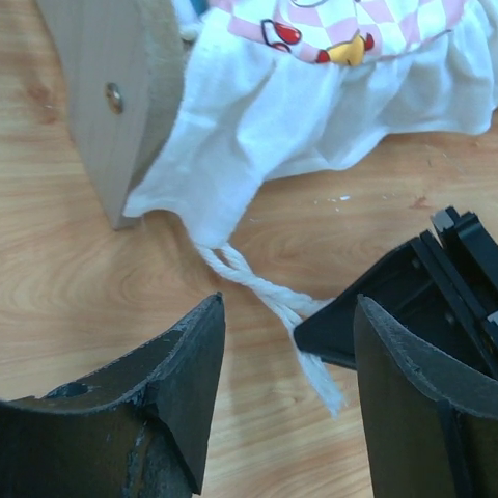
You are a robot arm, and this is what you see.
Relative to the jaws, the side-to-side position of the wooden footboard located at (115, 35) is 62 millimeters left.
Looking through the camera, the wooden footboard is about 158 millimeters away.
